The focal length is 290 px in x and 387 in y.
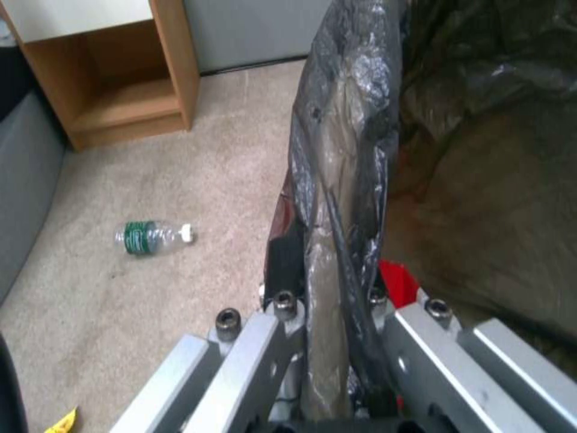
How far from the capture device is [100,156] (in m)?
1.01

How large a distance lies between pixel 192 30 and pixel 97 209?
67.1 cm

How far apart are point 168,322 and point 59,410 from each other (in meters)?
0.22

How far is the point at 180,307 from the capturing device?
660 millimetres

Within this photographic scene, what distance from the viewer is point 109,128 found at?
1039 millimetres

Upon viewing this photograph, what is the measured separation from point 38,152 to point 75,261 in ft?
1.06

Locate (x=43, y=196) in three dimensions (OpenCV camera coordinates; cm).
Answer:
(-72.0, -5.5, 85.2)

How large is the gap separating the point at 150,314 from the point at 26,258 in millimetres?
406

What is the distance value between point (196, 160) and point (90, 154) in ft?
1.30

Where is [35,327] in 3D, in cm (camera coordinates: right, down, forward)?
(-56.4, 17.7, 64.8)

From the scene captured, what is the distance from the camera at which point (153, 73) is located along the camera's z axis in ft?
3.95

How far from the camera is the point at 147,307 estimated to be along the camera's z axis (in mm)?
665

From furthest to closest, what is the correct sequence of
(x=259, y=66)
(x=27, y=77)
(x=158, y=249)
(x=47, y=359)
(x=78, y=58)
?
(x=259, y=66) → (x=78, y=58) → (x=27, y=77) → (x=158, y=249) → (x=47, y=359)

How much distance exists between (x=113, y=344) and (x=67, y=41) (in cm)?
89.5

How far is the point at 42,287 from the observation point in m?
0.71

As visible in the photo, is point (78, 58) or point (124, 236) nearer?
point (124, 236)

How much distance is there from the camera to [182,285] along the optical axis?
692 mm

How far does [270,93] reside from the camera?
1181 mm

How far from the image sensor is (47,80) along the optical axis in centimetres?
91.6

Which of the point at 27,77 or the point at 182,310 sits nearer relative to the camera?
the point at 182,310

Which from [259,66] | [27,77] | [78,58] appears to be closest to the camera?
[27,77]

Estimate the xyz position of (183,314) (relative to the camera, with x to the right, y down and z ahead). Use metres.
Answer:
(-0.235, 0.155, 0.650)

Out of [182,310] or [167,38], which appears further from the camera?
[167,38]
